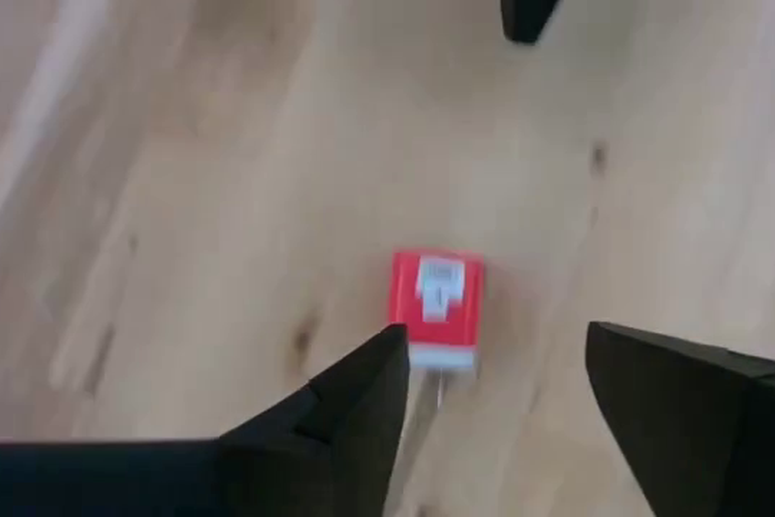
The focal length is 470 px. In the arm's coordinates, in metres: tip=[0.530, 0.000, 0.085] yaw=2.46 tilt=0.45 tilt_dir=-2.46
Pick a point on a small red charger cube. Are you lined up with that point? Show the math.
Small red charger cube: at (438, 277)
Spot straight below the gripper: (467, 328)
Offset right in the picture ≈ -0.010 m
Offset up in the picture ≈ 0.016 m
Picture right, in the arm's axes = (cos(yaw), sin(yaw)) = (cos(2.46), sin(2.46)) = (-0.777, 0.630)
Picture up, in the arm's axes = (-sin(yaw), cos(yaw)) = (-0.630, -0.777)
Move = offset right * picture right + offset up * picture up = -0.010 * (-0.777, 0.630) + 0.016 * (-0.630, -0.777) = (-0.002, -0.019) m
New position = tip + move = (0.530, 0.000) + (-0.002, -0.019) = (0.528, -0.019) m
Distance to move = sqrt((-0.002)^2 + (-0.019)^2) = 0.019 m
Lined up (within 0.02 m)? 0.019 < 0.02, so yes
